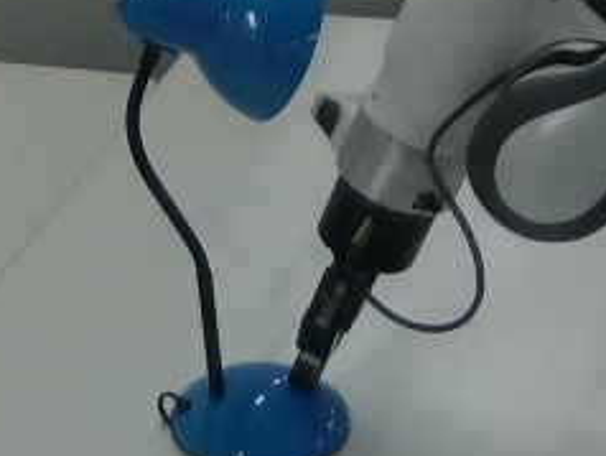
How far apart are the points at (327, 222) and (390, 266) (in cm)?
5.4
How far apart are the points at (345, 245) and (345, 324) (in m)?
0.073
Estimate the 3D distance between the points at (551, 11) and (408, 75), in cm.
9.5
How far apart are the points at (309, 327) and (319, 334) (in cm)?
1.0
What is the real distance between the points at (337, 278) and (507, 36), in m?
0.205
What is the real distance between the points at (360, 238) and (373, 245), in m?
0.010
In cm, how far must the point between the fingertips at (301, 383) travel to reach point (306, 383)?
1.9
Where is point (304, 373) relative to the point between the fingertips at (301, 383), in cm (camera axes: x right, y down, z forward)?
-0.1, -0.7, -2.2
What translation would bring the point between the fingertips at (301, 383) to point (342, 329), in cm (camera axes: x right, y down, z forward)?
2.4, -3.7, -5.5
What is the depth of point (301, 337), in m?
1.118
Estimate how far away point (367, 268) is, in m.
1.082
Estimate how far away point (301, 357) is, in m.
1.162
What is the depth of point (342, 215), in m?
1.074
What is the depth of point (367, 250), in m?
1.075
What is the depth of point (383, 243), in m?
1.070
